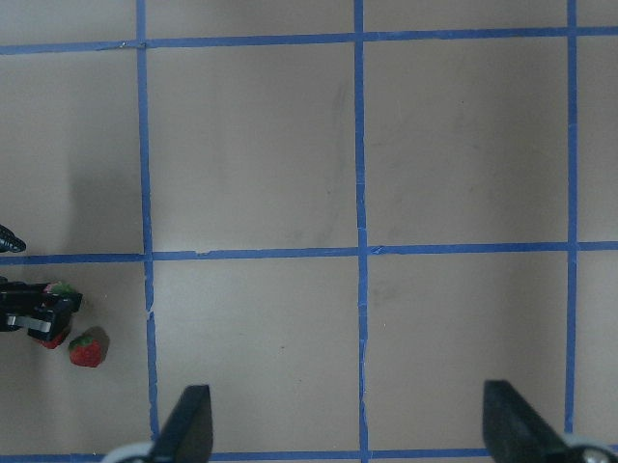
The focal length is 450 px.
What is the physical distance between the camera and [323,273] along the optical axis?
505 mm

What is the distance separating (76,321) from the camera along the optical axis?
1.674 ft

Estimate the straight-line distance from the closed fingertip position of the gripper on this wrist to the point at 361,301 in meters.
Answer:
0.35

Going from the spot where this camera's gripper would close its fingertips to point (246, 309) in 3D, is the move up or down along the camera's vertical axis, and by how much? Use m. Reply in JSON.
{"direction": "down", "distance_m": 0.028}

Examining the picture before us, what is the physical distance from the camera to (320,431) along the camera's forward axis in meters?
0.52

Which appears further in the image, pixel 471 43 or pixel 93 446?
pixel 93 446

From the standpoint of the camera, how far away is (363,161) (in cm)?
49.6

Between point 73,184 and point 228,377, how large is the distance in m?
0.28

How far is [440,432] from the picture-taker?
514mm

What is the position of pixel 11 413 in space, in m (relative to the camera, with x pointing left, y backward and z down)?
(0.348, -0.518, 0.210)

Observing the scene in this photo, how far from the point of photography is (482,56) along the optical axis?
19.18 inches

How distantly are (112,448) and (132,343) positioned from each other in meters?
0.13

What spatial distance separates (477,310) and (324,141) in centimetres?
25.6

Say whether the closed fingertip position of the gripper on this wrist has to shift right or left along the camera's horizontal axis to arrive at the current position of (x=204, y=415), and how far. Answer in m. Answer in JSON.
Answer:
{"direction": "left", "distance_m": 0.045}

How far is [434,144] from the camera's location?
494 mm

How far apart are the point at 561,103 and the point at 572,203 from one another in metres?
0.11

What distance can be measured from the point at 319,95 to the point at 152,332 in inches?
12.86

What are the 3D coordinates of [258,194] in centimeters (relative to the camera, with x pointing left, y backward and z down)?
(5.8, -50.0, -4.3)

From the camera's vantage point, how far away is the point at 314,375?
1.681 ft

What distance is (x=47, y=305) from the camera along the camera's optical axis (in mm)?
445

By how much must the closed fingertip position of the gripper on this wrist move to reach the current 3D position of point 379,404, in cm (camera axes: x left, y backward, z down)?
(-6.7, -35.3, 13.9)

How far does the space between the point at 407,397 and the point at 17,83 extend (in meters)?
0.56

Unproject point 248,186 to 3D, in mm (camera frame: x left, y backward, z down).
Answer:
(69, -499, -52)
